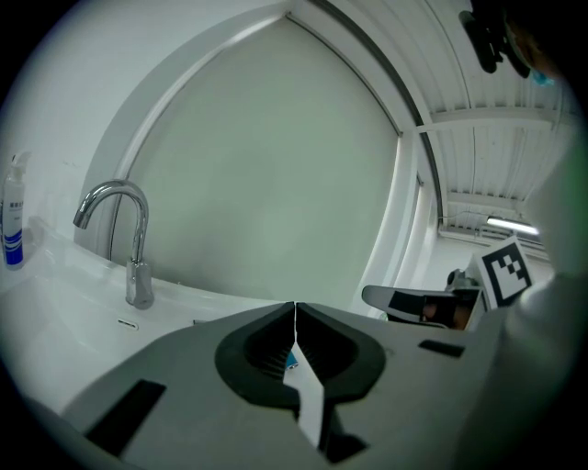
**Camera-to-spot at pixel (340, 261) range? (in centimeters)**
92.7 centimeters.

**Let me know whether the spot at pixel (249, 191) is farther from the camera than 30 centimeters. (yes/no)**
Yes.

**What depth does the camera see the spot at pixel (180, 208) at? (in centimeters)**
43.0 centimeters.

**What's the depth to the spot at pixel (331, 216)? (in centimeters)**
80.6 centimeters.

